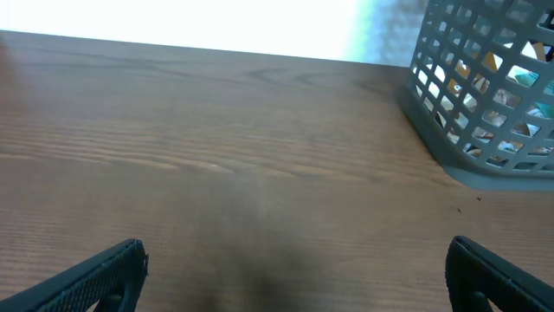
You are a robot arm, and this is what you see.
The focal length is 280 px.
1. Estimate the camera's range to the basket at (x=459, y=104).
approx. 12.2 in
2. Compute the norm of the vector from pixel (x=228, y=23) to the basket at (x=459, y=104).
approx. 17.2 in
3. Distance from pixel (x=540, y=140) to pixel (x=526, y=87)?
approx. 2.5 in
